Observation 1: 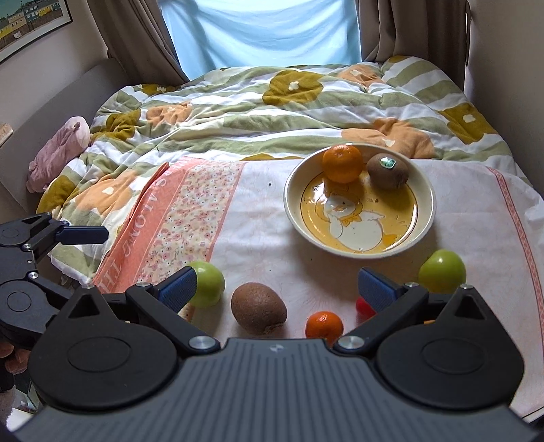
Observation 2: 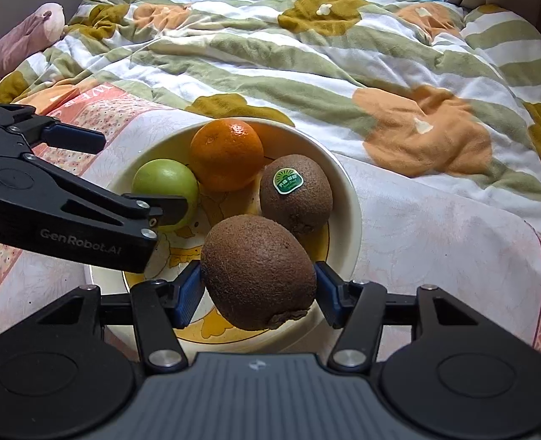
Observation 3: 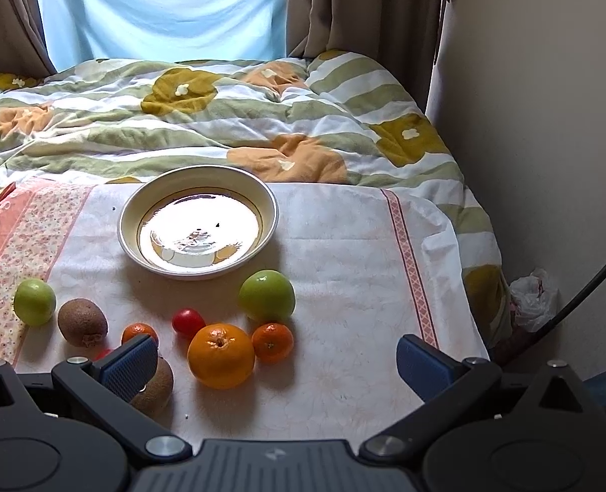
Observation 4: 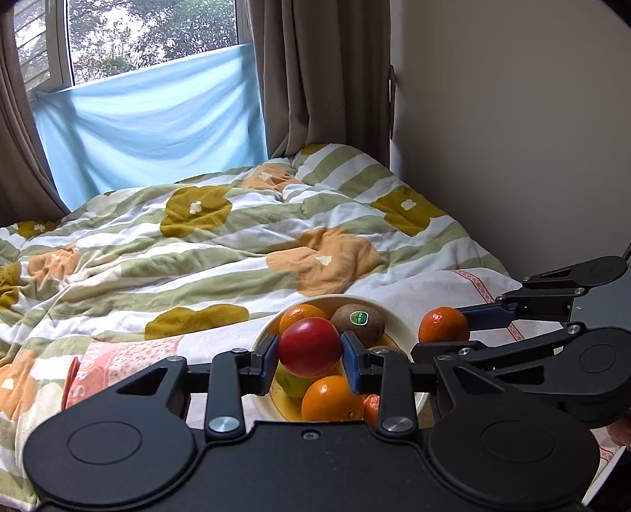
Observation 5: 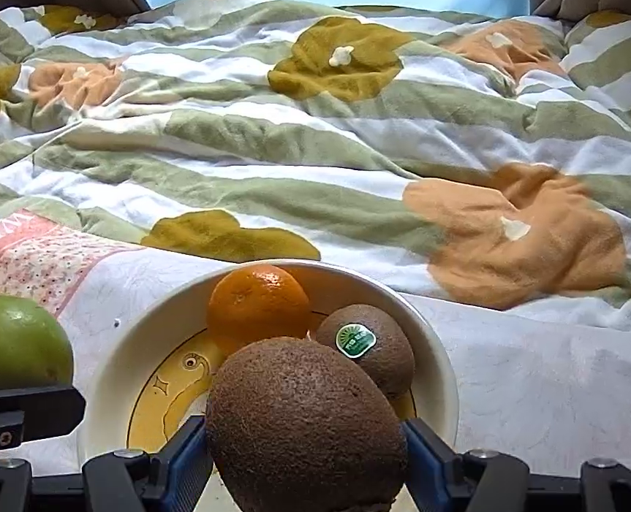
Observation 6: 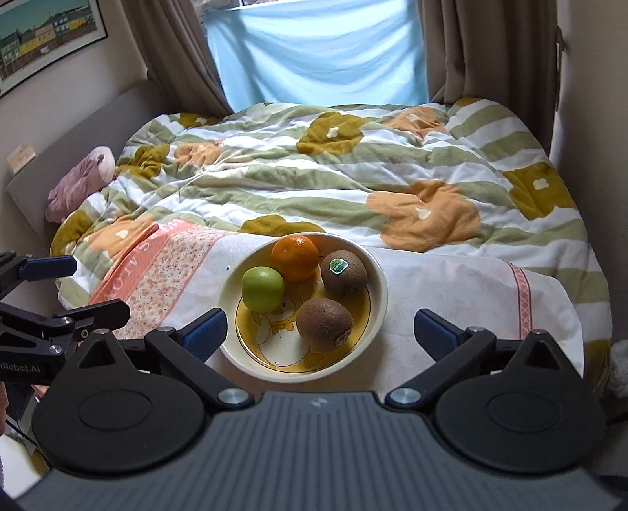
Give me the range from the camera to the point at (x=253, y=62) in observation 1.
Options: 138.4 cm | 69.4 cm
138.4 cm
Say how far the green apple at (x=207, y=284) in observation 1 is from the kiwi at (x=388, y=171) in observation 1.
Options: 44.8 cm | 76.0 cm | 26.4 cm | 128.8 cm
26.4 cm
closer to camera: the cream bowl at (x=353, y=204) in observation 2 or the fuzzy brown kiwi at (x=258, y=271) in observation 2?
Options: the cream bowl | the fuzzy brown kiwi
the fuzzy brown kiwi
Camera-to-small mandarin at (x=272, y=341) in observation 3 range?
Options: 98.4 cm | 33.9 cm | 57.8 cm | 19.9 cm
33.9 cm
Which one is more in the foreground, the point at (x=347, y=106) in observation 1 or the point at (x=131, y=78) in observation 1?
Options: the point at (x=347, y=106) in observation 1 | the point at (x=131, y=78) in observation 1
the point at (x=347, y=106) in observation 1
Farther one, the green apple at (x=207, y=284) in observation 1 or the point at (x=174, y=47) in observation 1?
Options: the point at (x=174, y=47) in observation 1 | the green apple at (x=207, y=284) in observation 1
the point at (x=174, y=47) in observation 1
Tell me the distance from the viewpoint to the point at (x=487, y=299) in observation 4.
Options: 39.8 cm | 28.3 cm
39.8 cm
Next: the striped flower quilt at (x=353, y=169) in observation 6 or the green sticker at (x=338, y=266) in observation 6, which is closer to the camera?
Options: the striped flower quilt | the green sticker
the green sticker
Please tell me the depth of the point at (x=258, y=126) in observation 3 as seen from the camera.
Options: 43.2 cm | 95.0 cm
95.0 cm
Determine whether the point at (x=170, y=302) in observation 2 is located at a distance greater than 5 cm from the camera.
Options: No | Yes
Yes
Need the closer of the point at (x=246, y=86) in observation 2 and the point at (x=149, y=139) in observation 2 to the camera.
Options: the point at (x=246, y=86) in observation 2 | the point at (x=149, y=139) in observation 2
the point at (x=149, y=139) in observation 2
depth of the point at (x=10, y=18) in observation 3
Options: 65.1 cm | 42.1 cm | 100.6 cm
100.6 cm
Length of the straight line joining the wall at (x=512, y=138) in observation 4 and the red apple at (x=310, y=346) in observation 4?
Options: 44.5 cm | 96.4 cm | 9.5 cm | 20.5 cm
96.4 cm
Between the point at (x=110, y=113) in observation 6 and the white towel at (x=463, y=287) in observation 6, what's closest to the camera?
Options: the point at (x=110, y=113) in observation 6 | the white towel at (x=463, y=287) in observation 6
the white towel at (x=463, y=287) in observation 6
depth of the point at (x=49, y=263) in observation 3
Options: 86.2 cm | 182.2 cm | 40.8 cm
40.8 cm
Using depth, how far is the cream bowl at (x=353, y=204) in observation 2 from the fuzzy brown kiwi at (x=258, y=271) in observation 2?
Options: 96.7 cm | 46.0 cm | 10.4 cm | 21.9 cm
10.4 cm
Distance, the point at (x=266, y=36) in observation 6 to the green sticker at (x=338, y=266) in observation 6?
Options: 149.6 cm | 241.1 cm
149.6 cm
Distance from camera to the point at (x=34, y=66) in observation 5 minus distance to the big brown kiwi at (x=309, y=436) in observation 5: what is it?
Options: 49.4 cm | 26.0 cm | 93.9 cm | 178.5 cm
93.9 cm
